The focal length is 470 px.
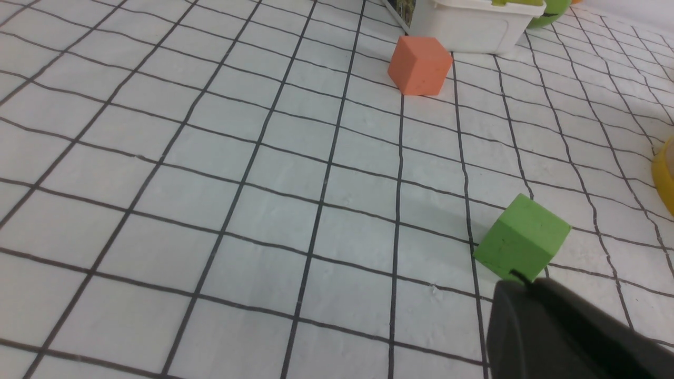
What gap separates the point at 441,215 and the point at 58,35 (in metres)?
0.303

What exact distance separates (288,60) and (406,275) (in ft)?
0.735

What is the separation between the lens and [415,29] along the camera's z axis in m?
0.466

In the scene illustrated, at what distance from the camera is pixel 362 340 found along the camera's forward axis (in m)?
0.229

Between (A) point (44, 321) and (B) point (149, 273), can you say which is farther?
(B) point (149, 273)

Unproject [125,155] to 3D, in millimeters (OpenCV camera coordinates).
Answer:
(-125, -23, 278)

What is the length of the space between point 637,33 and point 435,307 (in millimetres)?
658

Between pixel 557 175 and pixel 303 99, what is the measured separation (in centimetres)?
21.0

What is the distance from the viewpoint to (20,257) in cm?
21.6

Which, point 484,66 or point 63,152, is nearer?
point 63,152

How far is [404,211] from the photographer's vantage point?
11.98 inches

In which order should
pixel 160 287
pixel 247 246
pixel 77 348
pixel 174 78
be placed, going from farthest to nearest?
pixel 174 78, pixel 247 246, pixel 160 287, pixel 77 348

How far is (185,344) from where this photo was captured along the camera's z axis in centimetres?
20.6

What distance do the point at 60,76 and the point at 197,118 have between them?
0.093 metres

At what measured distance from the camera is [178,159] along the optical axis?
28.6cm

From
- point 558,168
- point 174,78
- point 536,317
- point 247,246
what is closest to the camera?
point 536,317

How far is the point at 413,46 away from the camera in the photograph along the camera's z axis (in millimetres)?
397

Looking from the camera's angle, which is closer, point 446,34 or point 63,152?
point 63,152

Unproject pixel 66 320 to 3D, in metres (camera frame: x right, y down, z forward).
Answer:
(-0.115, 0.052, 0.200)

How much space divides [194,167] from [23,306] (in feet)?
0.378

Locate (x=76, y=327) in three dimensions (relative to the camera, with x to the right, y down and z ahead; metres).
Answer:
(-0.110, 0.055, 0.199)

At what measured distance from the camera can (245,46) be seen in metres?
0.401

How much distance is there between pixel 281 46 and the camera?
1.366 feet
